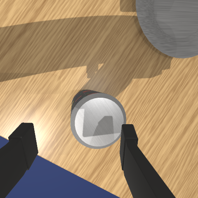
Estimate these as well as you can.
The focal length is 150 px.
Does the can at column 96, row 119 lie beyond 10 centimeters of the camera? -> Yes
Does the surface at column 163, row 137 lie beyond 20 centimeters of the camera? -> Yes
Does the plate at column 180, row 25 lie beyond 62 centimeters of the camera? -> No
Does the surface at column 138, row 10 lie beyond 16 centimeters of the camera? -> Yes
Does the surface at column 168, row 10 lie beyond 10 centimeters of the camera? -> Yes
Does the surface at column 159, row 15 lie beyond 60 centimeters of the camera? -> No
